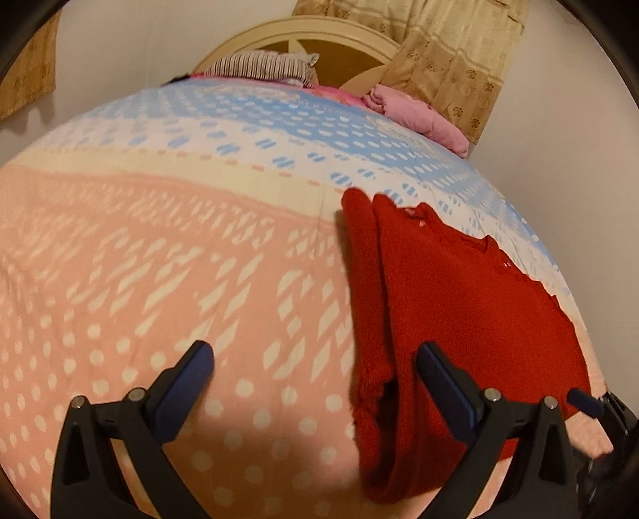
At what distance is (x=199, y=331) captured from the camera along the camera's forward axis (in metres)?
0.12

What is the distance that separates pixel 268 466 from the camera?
0.09m

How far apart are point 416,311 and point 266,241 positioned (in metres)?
0.12

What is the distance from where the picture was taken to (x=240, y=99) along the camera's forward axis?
21.16 inches

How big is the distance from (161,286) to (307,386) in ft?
0.35

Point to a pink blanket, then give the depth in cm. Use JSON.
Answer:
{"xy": [419, 116], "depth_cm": 93.1}

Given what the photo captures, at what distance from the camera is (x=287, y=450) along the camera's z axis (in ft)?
0.30

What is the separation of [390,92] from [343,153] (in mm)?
1176

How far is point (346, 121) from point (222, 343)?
660mm

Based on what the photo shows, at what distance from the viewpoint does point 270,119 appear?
41.6 centimetres

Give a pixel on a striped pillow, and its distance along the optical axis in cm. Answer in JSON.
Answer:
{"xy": [259, 66], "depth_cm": 95.1}

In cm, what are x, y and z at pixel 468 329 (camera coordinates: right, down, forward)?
(10.4, 3.8, 13.4)

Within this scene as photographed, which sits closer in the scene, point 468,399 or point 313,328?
point 468,399

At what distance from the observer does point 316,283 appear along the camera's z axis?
0.553 ft

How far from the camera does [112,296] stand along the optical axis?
0.12 m

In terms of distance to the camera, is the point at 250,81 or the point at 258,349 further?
the point at 250,81

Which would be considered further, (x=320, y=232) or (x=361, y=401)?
(x=320, y=232)

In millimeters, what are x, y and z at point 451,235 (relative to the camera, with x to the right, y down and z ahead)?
(181, -46, 275)

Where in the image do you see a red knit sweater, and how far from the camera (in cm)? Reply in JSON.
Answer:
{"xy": [471, 319], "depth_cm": 13.9}

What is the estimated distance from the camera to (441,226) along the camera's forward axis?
0.895 feet

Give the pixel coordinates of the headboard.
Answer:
(339, 44)
